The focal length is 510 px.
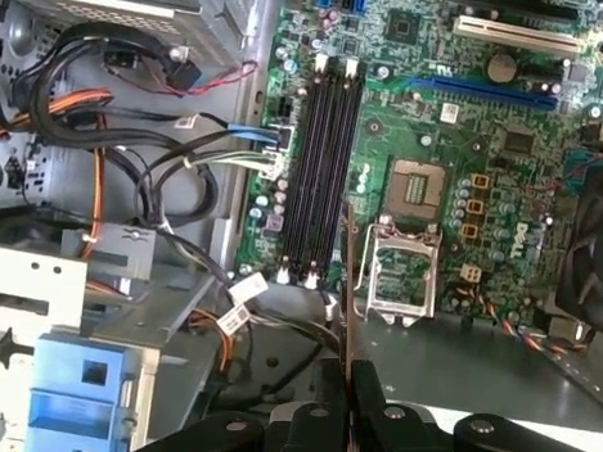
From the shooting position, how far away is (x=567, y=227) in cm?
37.2

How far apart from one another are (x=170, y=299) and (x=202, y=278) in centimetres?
4.6

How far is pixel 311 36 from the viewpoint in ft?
1.154

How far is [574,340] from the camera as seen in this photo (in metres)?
0.345

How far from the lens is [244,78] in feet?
1.197

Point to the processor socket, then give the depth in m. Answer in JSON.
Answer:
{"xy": [405, 181], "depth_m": 0.363}

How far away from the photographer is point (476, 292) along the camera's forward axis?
37.8 centimetres

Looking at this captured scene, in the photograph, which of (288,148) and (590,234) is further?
(288,148)

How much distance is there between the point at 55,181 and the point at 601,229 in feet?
1.214

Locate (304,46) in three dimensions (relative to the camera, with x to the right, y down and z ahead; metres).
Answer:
(0.002, -0.125, 0.353)

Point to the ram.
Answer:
(347, 284)

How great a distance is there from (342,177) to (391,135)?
0.154 feet

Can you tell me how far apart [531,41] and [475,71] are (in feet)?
0.134

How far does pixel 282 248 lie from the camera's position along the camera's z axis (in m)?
0.371

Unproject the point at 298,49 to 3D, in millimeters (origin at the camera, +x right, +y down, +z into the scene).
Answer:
(-2, -123, 353)

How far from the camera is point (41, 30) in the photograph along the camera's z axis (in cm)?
31.9

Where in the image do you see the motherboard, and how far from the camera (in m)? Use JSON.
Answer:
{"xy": [463, 138], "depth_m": 0.362}

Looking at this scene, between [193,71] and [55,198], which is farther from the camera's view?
[55,198]

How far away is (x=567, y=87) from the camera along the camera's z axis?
35.8 cm

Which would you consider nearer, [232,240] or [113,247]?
[113,247]
